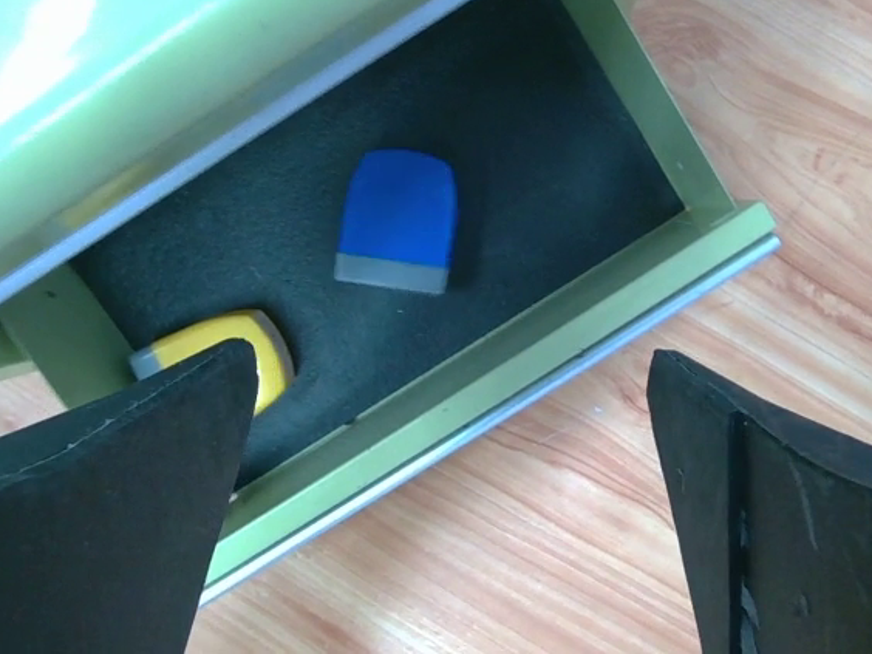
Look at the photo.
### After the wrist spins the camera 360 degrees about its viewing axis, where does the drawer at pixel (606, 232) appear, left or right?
Right.

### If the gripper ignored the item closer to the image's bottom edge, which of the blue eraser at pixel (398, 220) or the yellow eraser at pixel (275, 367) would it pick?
The blue eraser.

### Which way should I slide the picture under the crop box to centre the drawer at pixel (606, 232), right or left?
Left.

